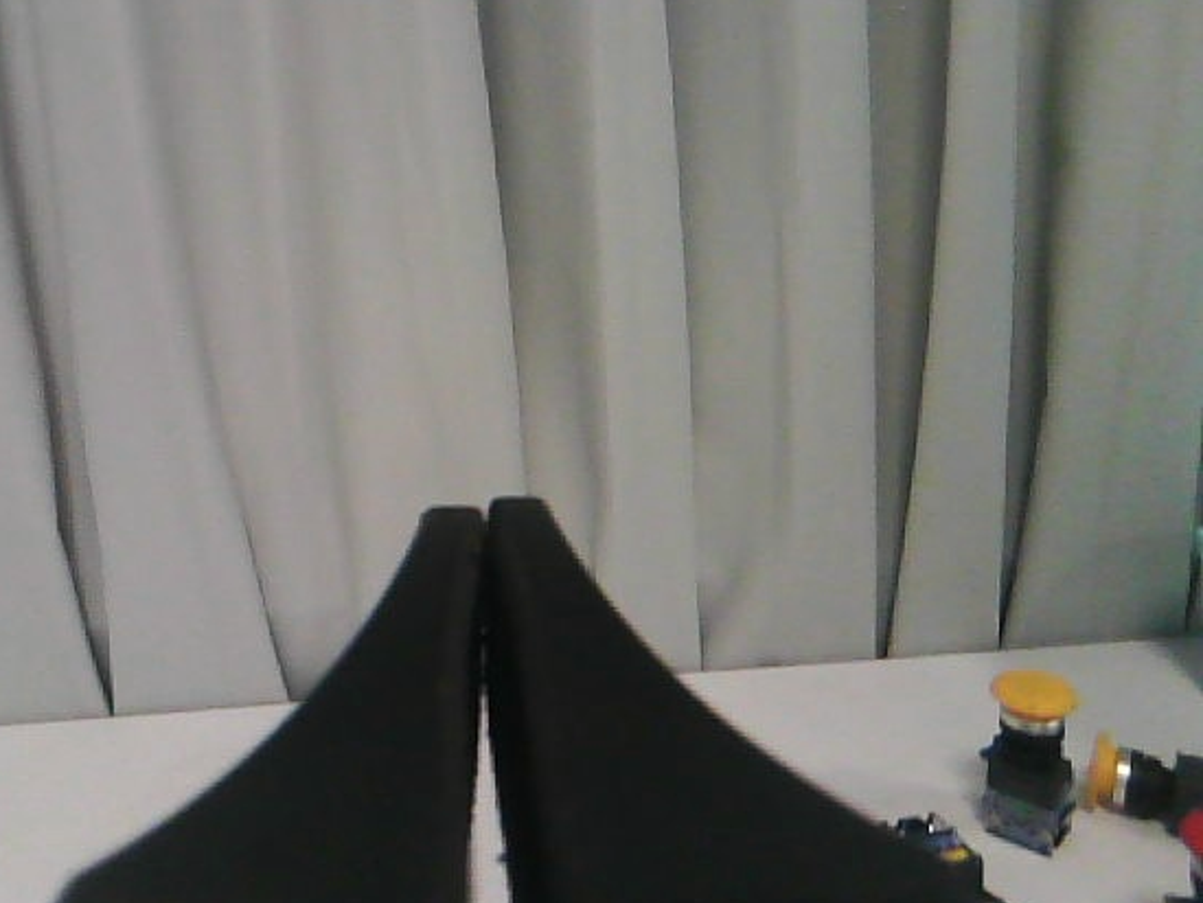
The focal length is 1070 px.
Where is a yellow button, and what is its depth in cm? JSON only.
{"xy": [1030, 695], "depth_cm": 52.0}
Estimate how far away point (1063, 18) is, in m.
0.63
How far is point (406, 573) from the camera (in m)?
0.11
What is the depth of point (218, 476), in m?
0.65
